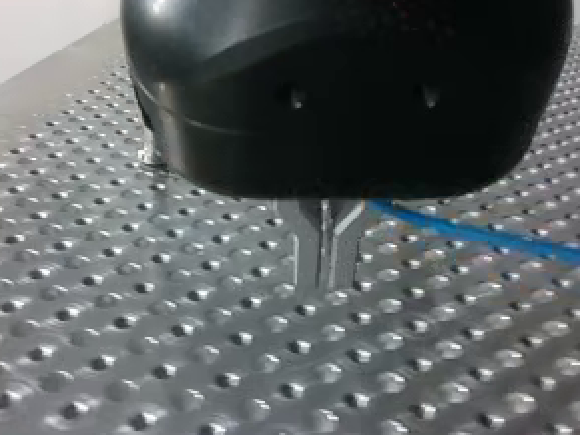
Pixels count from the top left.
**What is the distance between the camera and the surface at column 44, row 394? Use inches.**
~6.9 inches

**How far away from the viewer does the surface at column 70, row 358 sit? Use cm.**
~18.8 centimeters

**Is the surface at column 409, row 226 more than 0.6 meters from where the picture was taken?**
No

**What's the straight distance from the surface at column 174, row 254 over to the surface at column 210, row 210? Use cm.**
~3.9 centimeters

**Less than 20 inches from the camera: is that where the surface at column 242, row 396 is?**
Yes

